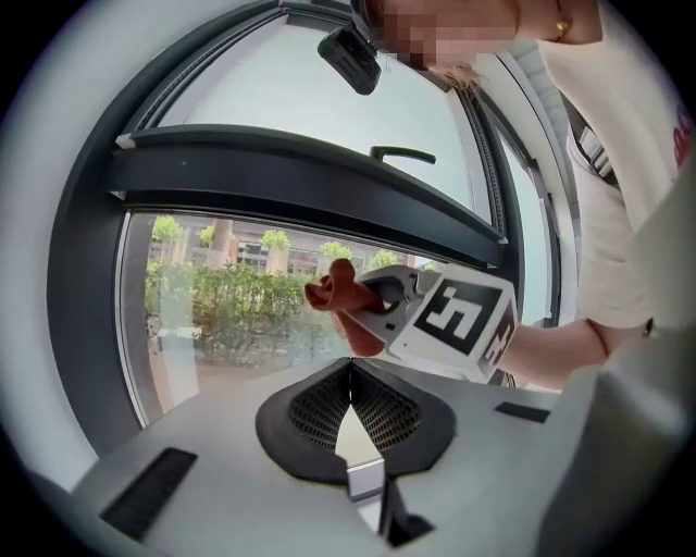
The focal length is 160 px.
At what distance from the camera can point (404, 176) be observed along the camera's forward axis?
0.21m

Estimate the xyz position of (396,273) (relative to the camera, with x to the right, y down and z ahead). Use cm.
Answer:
(6.3, -0.9, 20.0)

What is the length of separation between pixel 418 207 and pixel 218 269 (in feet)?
1.14

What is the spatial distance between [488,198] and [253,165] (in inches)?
23.03

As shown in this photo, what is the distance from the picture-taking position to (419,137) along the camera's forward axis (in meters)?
0.33

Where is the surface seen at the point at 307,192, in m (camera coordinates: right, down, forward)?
(-0.048, -0.108, 0.183)

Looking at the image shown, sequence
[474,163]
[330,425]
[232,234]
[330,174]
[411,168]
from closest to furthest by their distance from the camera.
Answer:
[330,425], [330,174], [232,234], [411,168], [474,163]

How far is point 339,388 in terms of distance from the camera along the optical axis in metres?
0.09

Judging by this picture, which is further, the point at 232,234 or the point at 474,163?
the point at 474,163

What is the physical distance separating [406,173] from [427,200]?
0.06 m

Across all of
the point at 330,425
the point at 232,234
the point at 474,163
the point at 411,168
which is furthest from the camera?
the point at 474,163

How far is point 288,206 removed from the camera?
21.0 cm

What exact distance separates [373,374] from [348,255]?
9.79 inches

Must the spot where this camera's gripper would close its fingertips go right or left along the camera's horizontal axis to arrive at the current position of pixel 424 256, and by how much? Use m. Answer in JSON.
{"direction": "right", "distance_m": 0.170}

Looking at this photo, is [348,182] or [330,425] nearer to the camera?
[330,425]

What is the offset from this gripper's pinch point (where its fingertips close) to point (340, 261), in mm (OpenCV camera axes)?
(-15, -76, 87)

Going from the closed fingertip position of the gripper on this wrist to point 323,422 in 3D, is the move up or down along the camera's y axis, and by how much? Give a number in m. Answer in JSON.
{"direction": "down", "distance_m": 0.027}

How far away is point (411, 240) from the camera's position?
28.8cm

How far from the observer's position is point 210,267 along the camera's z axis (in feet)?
0.76

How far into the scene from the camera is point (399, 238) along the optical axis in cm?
28.4

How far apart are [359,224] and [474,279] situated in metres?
0.19

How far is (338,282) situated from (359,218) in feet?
0.30

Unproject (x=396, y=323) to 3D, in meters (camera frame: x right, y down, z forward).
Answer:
(0.055, 0.047, 0.172)

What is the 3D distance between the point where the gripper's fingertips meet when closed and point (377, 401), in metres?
0.04

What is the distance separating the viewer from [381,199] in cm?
21.7

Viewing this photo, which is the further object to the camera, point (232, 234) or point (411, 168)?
point (411, 168)

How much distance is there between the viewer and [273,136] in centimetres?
14.6
